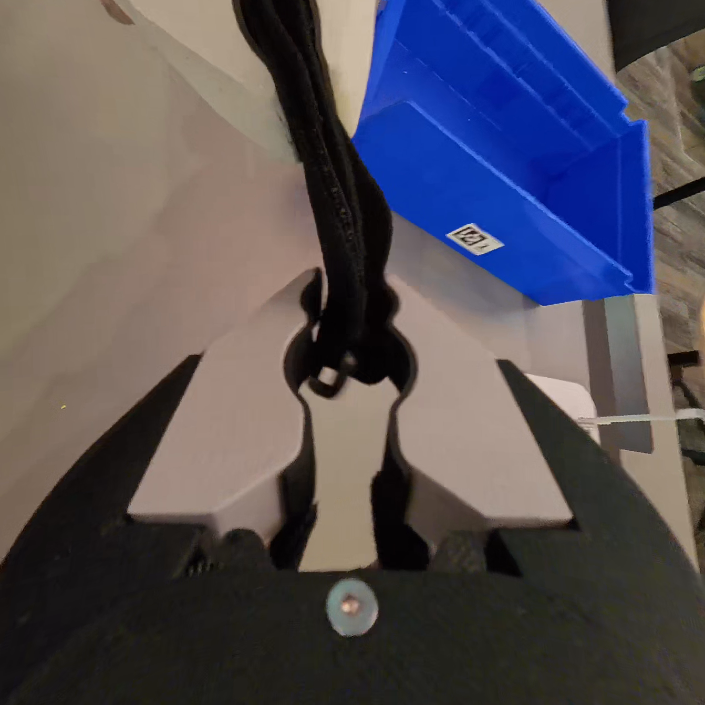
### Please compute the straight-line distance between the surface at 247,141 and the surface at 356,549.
My estimate is 29.4 centimeters.

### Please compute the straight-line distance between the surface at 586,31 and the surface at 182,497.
My estimate is 91.1 centimeters.

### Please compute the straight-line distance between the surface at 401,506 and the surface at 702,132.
My estimate is 415.7 centimeters.

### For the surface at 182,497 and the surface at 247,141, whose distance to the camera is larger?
I'd go with the surface at 247,141.

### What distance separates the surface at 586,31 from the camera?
I'd estimate 65.9 centimeters.

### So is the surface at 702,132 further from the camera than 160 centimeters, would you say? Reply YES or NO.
YES

